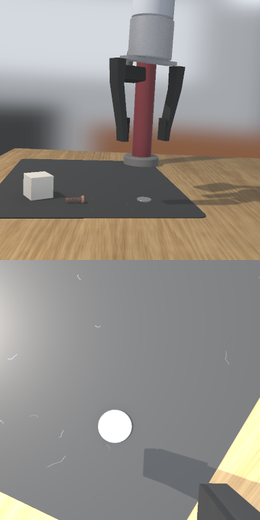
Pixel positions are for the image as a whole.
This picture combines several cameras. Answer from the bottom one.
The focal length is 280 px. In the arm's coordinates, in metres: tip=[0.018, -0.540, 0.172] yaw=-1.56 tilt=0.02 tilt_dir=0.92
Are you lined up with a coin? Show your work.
Coin: pixel (115, 426)
Spot straight below the gripper: (100, 431)
Offset right in the image ≈ 0.010 m
Offset up in the image ≈ 0.005 m
Image right, in the arm's axes = (cos(yaw), sin(yaw)) = (cos(-1.56), sin(-1.56)) = (0.011, -1.000)
Image up, in the arm's axes = (-sin(yaw), cos(yaw)) = (1.000, 0.011)
Move = offset right × image right + offset up × image up = 0.010 × (0.011, -1.000) + 0.005 × (1.000, 0.011) = (0.005, -0.010) m
Target = tip + move = (0.018, -0.540) + (0.005, -0.010) = (0.023, -0.550) m
Distance to move = √(0.005² + (-0.010)²) = 0.011 m
Lined up (within 0.02 m)? 0.011 < 0.02, so yes
